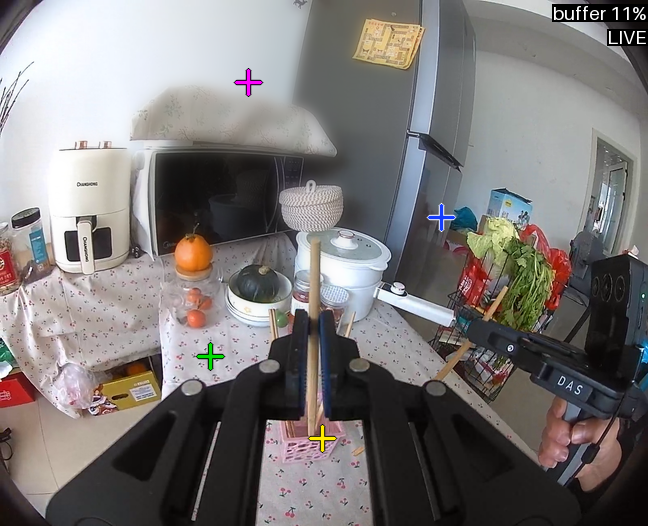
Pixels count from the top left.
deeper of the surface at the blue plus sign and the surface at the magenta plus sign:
The surface at the blue plus sign.
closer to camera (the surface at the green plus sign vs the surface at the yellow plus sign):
The surface at the yellow plus sign.
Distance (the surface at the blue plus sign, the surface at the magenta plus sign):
107cm.
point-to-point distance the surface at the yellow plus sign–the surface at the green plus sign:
29cm.
